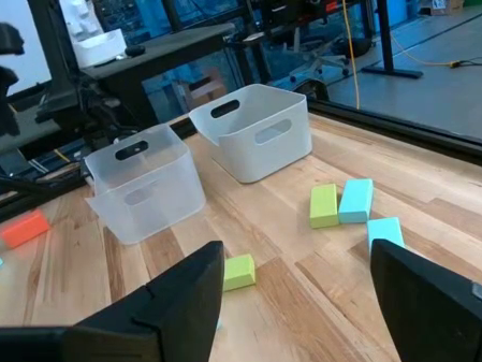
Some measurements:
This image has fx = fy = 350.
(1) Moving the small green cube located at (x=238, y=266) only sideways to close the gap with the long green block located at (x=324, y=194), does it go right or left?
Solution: Right.
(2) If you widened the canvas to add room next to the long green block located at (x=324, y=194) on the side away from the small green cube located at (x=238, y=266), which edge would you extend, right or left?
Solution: Right.
